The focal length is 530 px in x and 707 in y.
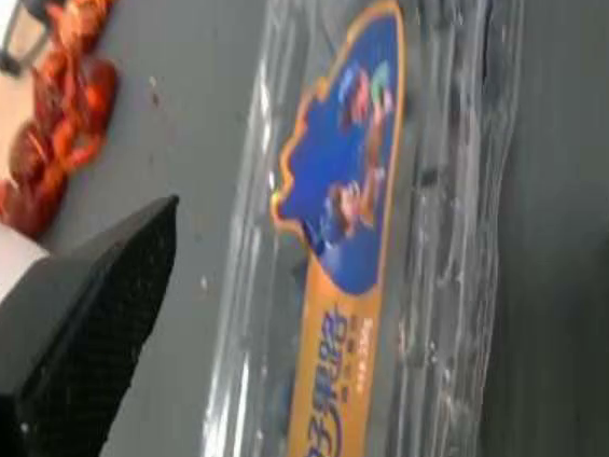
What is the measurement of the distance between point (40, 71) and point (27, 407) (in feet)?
1.679

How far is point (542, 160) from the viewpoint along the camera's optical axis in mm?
151

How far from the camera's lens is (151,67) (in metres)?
0.384

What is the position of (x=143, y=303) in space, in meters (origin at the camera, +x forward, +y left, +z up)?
(0.104, 0.030, -0.011)

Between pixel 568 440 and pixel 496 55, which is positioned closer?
pixel 568 440

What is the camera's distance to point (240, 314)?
23.5 cm

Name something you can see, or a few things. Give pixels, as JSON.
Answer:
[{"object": "container", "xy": [368, 178]}]

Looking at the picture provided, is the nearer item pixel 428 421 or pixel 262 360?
pixel 428 421

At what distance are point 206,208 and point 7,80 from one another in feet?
1.903

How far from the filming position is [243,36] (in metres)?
0.300

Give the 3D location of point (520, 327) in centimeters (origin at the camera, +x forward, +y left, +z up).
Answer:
(14.5, -6.2, -2.1)

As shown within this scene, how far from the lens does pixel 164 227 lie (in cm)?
11.3

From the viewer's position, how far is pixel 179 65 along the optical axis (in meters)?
0.351

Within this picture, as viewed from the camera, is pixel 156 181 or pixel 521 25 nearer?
pixel 521 25

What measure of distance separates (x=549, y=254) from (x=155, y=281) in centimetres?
10.6

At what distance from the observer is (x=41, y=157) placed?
17.62 inches

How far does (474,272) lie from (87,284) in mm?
113

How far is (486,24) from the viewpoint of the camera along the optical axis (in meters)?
0.176
